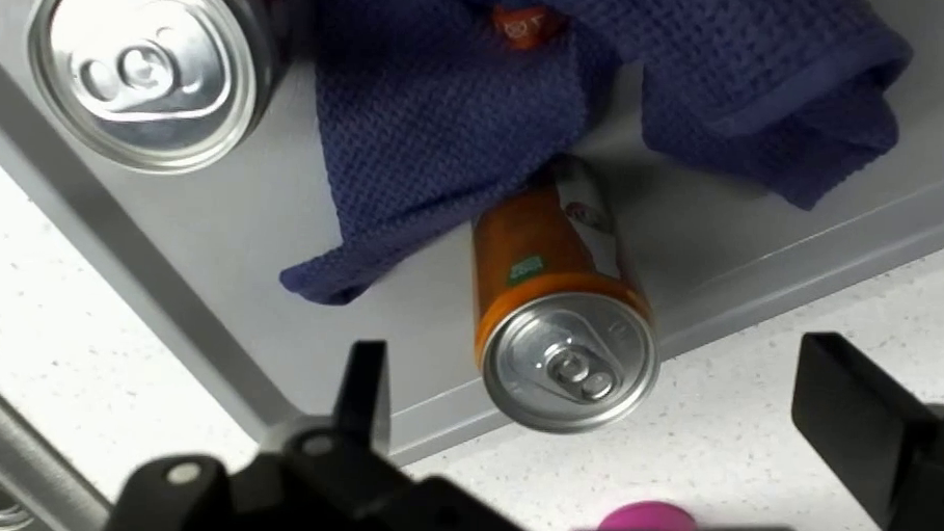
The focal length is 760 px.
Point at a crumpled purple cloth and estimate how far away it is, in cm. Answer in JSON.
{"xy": [443, 103], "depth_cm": 28.7}
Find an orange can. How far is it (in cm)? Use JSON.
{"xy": [548, 248], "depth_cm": 23.5}
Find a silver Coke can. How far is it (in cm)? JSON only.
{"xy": [142, 62], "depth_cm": 18.1}
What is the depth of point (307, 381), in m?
0.366
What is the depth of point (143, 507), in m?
0.099
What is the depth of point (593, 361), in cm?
22.8
